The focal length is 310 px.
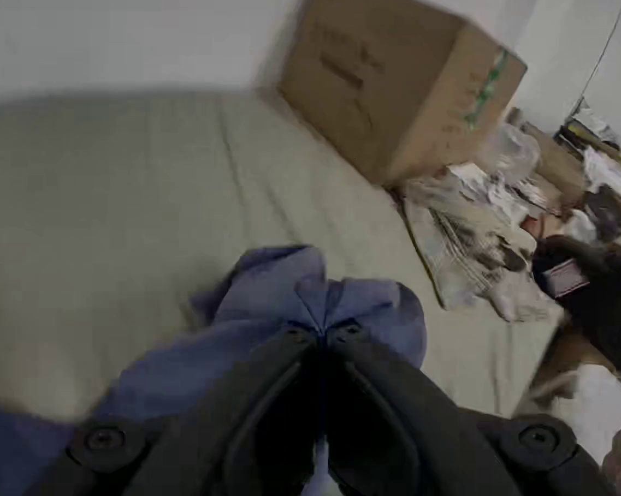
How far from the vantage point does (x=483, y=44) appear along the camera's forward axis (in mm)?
556

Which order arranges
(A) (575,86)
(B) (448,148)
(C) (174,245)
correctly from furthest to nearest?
(A) (575,86), (B) (448,148), (C) (174,245)

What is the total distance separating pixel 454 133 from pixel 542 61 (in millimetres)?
2080

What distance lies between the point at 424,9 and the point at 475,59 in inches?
7.07

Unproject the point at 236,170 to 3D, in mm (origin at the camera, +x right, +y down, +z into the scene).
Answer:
(-163, -165, 646)

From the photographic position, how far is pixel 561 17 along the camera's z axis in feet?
4.644

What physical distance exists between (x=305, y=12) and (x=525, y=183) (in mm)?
1162

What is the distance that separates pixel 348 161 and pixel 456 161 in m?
0.410

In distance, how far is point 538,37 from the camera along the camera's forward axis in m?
1.494

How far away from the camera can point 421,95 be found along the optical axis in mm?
621

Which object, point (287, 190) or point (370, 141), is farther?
point (370, 141)

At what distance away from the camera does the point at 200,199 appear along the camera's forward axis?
1.813 ft

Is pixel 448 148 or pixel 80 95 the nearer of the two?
pixel 80 95

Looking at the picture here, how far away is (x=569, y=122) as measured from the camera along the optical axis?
72.70 inches

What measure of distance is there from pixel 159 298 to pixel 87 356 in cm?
13.1

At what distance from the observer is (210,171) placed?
2.016 feet

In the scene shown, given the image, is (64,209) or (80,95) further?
(80,95)

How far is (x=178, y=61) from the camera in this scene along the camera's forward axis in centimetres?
78.1

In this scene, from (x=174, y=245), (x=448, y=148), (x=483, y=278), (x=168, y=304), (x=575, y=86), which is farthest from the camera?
(x=575, y=86)

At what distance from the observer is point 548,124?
2.059 metres

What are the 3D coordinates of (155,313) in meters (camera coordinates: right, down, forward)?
(-0.207, 0.095, 0.387)

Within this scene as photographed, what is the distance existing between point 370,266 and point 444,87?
449mm

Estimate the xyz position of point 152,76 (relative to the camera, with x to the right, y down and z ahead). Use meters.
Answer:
(-0.497, -0.505, 0.774)
